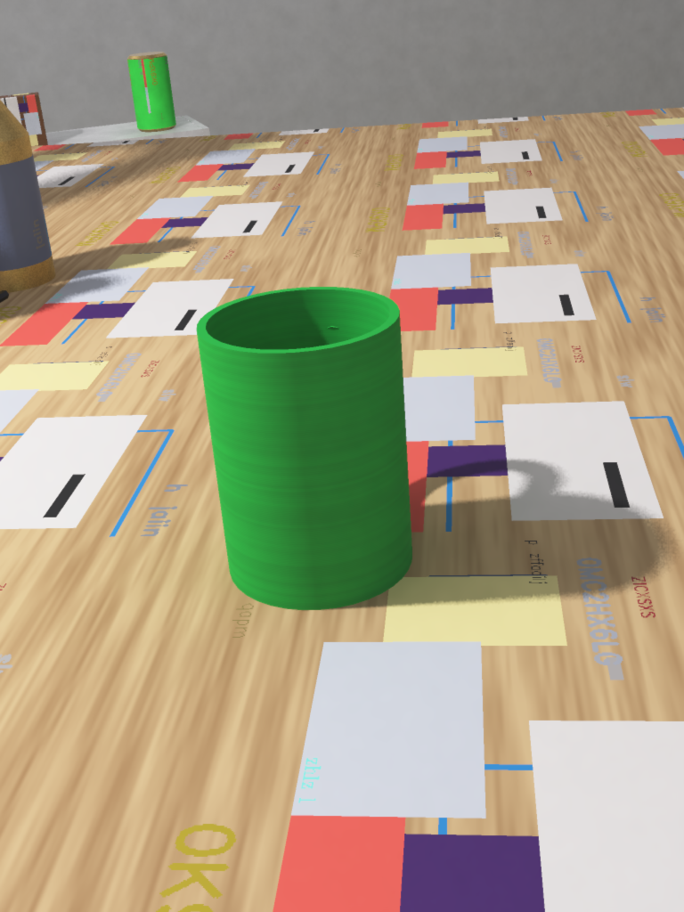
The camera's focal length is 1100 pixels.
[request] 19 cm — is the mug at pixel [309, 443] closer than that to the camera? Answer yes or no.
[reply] no
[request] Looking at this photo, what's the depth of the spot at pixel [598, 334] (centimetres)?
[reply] 58.2 cm
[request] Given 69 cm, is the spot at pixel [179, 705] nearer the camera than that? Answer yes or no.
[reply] yes
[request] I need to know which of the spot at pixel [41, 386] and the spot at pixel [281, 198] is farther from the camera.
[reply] the spot at pixel [281, 198]
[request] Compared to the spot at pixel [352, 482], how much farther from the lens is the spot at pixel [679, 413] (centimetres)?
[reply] 13.6 cm
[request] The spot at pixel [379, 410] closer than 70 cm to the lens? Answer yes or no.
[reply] yes
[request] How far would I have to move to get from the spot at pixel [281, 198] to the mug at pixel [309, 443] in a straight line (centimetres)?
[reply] 64.2 cm
